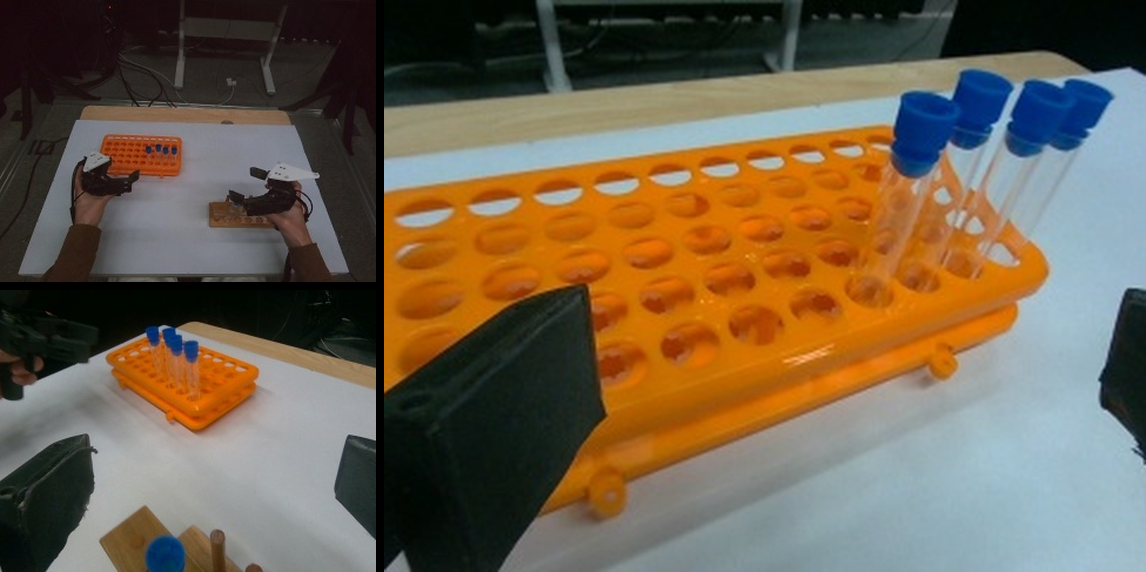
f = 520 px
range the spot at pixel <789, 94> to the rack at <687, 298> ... 12.4 in
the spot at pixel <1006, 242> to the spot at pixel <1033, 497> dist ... 3.9 in
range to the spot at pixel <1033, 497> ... 7.4 in
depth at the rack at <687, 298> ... 7.0 in
